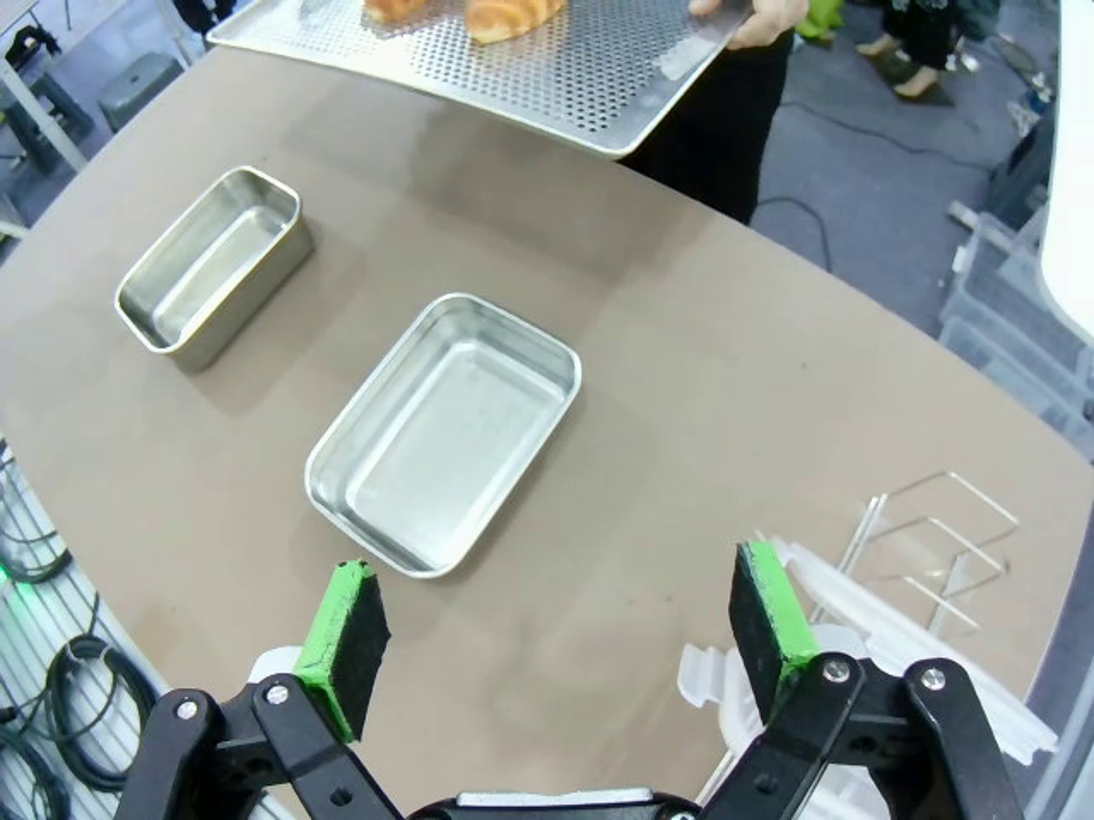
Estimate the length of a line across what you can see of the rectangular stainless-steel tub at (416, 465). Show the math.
Real size ≈ 12.7 cm
Edge pixels: (368, 378), (515, 481)
Apparent size = √((515 − 368)² + (481 − 378)²) = 179 px
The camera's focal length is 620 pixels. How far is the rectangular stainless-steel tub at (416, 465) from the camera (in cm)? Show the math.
Depth = focal length × real size ÷ apparent size = 620 × 12.7 ÷ 179 = 44.0 cm
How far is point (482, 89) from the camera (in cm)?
35.3
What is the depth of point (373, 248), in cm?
52.8
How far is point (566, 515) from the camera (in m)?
0.43
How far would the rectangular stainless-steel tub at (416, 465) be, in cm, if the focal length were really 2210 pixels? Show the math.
Depth = focal length × real size ÷ apparent size = 2210 × 12.7 ÷ 179 = 156.8 cm
